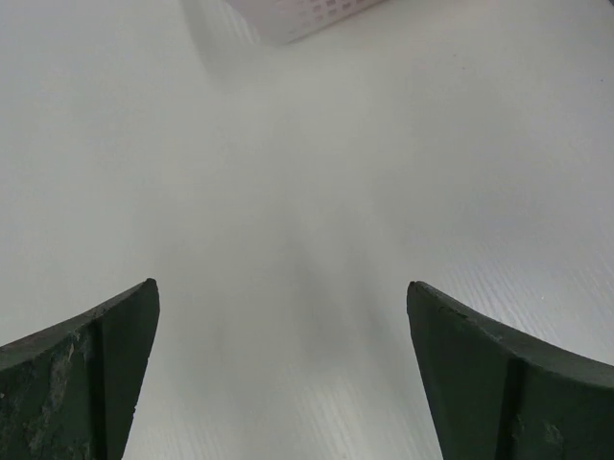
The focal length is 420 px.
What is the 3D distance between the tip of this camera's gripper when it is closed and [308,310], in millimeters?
130

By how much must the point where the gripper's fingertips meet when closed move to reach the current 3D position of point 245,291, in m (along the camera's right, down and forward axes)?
(-0.034, 0.021, 0.138)

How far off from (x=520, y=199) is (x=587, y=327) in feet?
0.27

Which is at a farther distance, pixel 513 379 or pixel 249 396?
pixel 249 396

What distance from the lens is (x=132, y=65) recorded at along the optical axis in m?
0.36

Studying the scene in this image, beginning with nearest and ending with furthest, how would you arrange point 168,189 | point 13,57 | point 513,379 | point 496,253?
1. point 513,379
2. point 496,253
3. point 168,189
4. point 13,57

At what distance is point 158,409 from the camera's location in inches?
11.05

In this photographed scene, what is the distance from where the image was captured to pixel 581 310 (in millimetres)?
240

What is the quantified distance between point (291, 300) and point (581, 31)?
26.1cm

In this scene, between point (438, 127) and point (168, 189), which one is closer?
point (438, 127)

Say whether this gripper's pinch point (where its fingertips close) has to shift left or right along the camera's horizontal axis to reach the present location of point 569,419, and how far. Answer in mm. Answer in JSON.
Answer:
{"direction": "right", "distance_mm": 50}

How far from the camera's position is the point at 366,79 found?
303mm

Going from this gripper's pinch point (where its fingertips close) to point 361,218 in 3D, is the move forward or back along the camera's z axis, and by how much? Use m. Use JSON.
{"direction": "forward", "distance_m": 0.132}

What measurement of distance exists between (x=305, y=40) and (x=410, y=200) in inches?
6.01

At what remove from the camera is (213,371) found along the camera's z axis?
0.28 m

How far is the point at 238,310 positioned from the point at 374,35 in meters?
0.22

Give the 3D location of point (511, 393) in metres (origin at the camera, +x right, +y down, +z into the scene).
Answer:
(0.040, 0.032, 0.081)

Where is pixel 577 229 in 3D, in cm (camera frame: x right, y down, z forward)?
(16.0, 0.0, 25.0)

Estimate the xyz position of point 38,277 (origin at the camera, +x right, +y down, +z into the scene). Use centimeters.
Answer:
(-21.8, 3.9, 32.7)

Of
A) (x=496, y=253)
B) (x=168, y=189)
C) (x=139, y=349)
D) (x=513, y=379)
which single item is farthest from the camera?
(x=168, y=189)

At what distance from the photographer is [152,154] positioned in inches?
12.99

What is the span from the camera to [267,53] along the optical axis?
327 mm

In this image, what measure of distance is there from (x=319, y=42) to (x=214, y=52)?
89 millimetres

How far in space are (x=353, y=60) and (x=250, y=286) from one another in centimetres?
18.1

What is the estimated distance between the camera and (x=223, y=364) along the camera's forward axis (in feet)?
0.91

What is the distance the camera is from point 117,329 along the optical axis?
0.11 m
